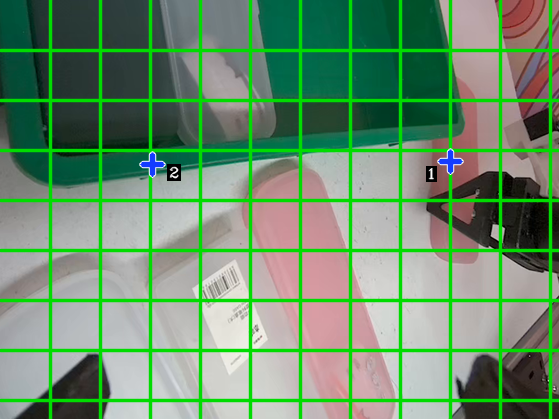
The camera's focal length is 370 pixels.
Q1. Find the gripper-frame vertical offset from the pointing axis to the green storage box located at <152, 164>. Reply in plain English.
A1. On the wrist cam picture, the green storage box located at <152, 164> is away from where the fingers aim, vertically, by 0.3 inches up.

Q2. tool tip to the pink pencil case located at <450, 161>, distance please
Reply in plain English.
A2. The pink pencil case located at <450, 161> lies roughly 16.7 inches from the fingertips.

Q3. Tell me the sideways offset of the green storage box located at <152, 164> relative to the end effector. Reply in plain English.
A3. The left-right offset of the green storage box located at <152, 164> with respect to the end effector is 2.5 inches left.

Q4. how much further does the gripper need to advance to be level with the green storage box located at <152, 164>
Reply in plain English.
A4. Looking down the gripper's axis, the fingertips are behind the green storage box located at <152, 164> by 3.8 inches.

